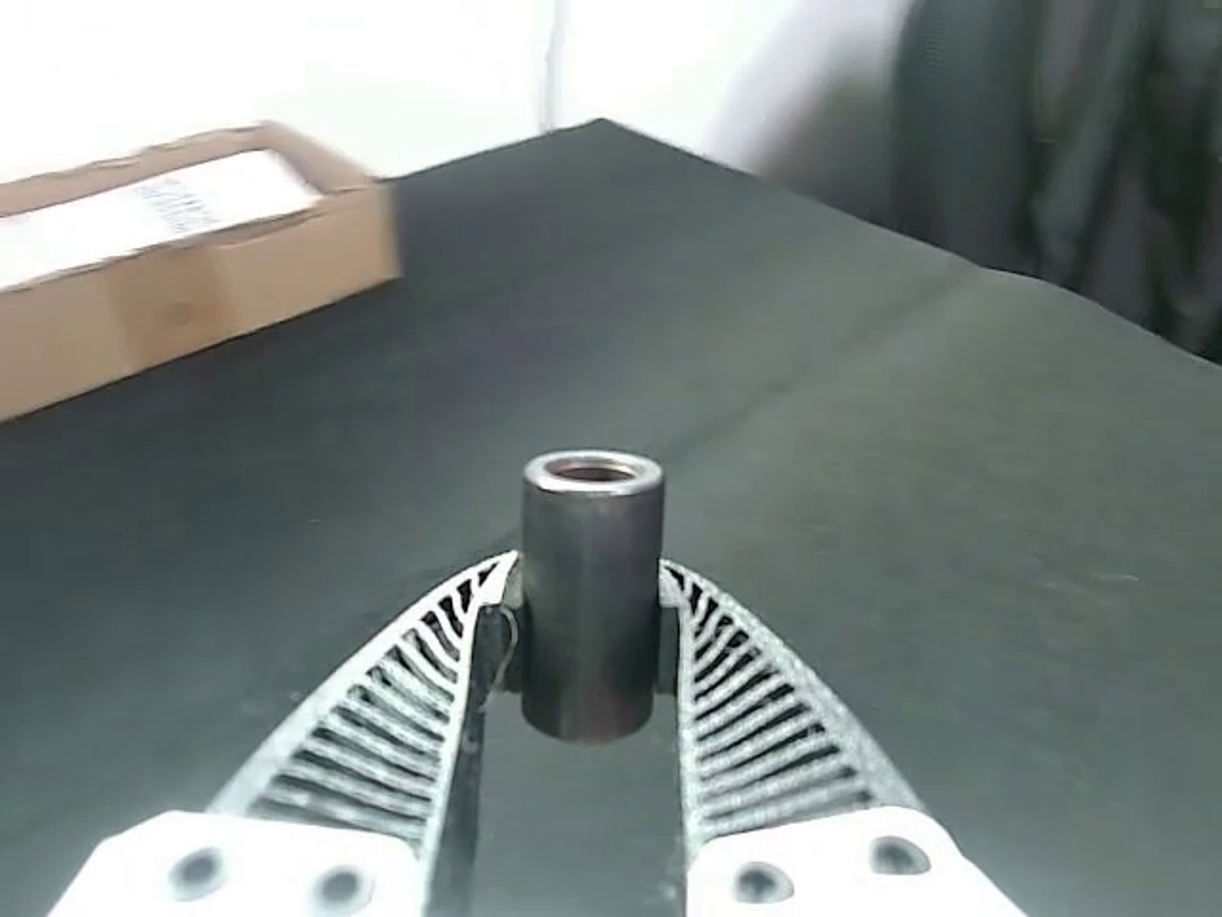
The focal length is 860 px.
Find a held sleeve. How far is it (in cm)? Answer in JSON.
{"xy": [592, 574], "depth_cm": 11.8}
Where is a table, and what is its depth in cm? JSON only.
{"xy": [917, 497], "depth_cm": 31.7}
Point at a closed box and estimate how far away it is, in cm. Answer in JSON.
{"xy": [193, 266], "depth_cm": 35.8}
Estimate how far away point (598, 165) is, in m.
0.561
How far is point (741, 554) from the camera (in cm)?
29.3
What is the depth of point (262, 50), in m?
0.448
